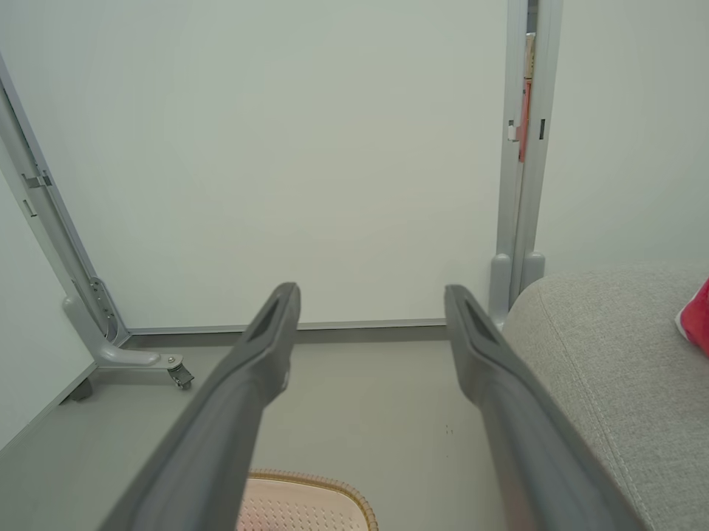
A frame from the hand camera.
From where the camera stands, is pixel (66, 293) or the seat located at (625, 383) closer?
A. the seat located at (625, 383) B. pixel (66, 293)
A
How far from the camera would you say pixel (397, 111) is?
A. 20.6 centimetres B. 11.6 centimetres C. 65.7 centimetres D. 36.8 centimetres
C
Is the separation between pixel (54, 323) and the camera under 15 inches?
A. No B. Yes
A
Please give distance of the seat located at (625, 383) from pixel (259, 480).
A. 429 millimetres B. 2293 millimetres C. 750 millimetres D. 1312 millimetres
A
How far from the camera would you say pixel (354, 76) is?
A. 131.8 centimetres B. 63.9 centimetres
B
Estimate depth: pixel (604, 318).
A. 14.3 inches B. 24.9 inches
A
